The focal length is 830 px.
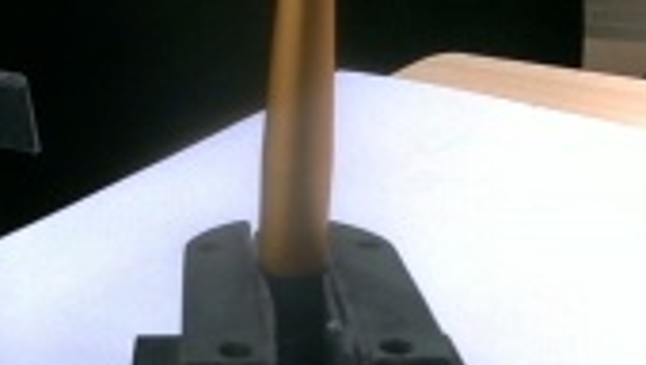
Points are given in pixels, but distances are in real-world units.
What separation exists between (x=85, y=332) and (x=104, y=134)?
97.7 centimetres

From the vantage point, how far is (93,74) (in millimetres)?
1316

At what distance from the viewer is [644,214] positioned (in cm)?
40.2

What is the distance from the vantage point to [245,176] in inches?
21.23

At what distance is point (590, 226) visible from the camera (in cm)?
40.3

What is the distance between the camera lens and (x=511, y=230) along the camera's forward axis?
1.356 feet

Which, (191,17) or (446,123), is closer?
(446,123)

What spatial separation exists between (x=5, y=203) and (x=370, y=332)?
120.4cm

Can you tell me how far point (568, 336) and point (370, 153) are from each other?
21.9cm

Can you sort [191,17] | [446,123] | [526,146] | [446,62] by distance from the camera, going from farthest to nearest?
[191,17], [446,62], [446,123], [526,146]

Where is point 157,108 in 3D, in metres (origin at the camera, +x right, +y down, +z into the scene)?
(-0.286, -0.127, 1.406)

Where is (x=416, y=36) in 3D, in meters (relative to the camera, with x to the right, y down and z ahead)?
(0.178, -0.289, 1.709)

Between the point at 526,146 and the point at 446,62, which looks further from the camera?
the point at 446,62

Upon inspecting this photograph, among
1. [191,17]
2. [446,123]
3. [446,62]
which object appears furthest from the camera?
[191,17]

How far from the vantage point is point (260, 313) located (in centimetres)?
8.6

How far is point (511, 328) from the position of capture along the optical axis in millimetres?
346

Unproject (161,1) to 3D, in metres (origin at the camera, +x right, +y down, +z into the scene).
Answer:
(-0.273, -0.301, 1.381)

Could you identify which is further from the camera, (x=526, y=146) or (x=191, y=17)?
(x=191, y=17)

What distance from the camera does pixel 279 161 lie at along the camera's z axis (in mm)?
96

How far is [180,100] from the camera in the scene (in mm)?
1435

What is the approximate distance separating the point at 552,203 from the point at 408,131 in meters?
0.138

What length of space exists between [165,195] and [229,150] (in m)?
0.068

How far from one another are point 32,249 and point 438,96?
290 millimetres
